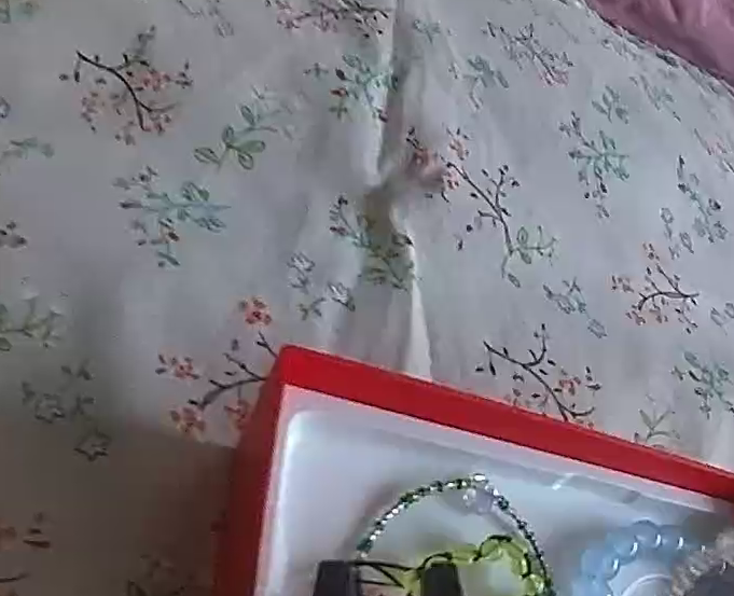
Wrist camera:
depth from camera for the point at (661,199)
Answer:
33.7 centimeters
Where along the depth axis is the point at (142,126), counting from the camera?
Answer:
26.3 centimeters
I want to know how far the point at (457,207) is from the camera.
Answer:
27.9 centimeters
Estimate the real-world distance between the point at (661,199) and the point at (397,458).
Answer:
24.7 centimeters
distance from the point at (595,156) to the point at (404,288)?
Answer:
14.5 centimeters
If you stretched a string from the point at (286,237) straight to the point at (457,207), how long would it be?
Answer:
7.6 centimeters
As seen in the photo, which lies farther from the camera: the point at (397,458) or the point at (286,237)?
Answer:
the point at (286,237)
